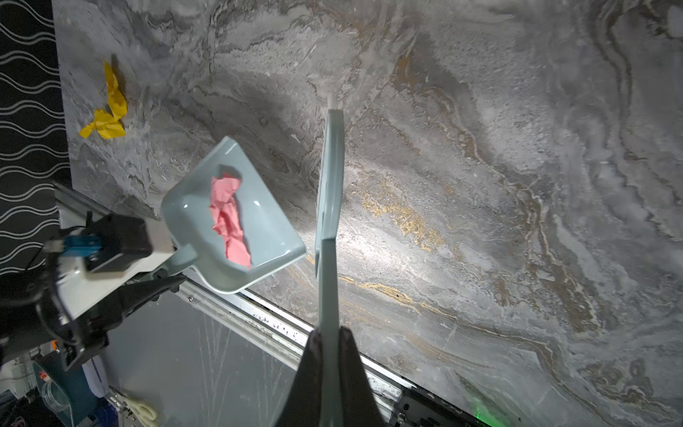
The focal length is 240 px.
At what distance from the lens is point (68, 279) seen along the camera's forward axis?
17.9cm

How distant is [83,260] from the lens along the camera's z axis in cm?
16.6

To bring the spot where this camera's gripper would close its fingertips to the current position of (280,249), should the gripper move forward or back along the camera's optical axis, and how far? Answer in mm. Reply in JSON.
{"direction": "forward", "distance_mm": 166}

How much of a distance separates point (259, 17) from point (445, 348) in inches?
17.24

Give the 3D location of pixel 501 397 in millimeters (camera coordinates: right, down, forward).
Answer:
(201, 207, 278)

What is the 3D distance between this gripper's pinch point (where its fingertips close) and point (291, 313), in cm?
30.3

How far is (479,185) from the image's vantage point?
24.1 centimetres

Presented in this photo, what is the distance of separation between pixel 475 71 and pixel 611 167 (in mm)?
136

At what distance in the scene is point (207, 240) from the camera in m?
0.279

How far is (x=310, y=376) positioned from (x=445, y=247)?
23.8 cm

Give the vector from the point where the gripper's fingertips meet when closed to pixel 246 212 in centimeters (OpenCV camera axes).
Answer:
(-8.8, -4.6, 16.4)

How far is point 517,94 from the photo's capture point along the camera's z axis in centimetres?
21.5

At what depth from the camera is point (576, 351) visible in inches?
9.46

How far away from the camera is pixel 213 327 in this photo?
43.9cm

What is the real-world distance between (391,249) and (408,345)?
4.86 inches

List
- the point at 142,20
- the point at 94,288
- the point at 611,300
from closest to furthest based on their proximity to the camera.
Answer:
the point at 94,288, the point at 611,300, the point at 142,20

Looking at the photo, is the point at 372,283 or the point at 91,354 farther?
the point at 372,283

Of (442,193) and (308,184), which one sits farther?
(308,184)

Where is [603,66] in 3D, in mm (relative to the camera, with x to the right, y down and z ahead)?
(221, -106, 192)

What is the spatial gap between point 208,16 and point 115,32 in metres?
0.198

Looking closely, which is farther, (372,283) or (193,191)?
(372,283)

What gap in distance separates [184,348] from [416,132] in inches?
22.47

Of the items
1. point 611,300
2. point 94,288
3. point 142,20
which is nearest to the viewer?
point 94,288

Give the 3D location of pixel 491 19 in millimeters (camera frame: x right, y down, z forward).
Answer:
(143, -156, 211)

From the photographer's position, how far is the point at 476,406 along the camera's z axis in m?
0.292

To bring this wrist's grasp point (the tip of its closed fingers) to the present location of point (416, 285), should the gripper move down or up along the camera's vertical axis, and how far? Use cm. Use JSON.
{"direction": "down", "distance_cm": 3.7}

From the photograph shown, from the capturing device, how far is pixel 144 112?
1.295ft
